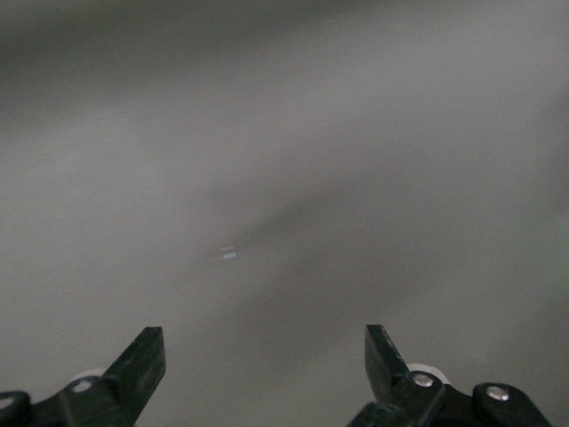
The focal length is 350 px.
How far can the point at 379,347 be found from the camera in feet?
0.418

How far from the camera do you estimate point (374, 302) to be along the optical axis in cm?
55.8

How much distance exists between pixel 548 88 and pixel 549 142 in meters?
0.092

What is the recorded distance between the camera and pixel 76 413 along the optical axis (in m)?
0.091

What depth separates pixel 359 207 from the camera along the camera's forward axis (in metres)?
0.519

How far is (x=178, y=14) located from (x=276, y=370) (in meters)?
0.505

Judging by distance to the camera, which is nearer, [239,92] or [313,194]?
[239,92]

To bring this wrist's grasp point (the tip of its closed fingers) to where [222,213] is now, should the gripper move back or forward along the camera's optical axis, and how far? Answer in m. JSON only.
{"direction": "forward", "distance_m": 0.299}

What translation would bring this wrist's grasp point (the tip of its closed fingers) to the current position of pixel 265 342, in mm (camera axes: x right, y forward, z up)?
(-23, 351, -124)

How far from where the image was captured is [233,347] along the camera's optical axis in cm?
50.2

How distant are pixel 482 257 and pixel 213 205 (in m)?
0.474

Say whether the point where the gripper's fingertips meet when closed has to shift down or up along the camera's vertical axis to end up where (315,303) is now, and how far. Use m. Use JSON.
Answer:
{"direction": "down", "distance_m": 0.070}

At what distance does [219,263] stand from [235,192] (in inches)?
3.96

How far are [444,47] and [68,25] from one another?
495mm

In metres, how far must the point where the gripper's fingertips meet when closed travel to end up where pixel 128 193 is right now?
0.334

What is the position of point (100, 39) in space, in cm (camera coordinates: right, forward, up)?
(-21.3, 38.8, 20.2)

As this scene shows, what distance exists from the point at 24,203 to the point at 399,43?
1.731 feet

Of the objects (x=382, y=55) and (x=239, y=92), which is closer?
(x=239, y=92)

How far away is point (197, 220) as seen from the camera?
0.455 metres

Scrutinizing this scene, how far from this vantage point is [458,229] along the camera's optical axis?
578 mm

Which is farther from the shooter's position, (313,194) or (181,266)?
(313,194)

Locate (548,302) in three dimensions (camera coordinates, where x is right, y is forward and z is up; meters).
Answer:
(0.515, 0.672, -0.168)

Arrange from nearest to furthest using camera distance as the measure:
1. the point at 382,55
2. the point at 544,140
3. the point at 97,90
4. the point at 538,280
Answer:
the point at 97,90 → the point at 382,55 → the point at 544,140 → the point at 538,280

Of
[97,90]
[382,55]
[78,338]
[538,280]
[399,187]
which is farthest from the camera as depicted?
[538,280]

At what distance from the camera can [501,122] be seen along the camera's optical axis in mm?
563

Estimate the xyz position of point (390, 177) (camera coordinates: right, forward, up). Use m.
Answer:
(0.157, 0.524, 0.061)

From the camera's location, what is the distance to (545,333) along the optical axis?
0.685 m
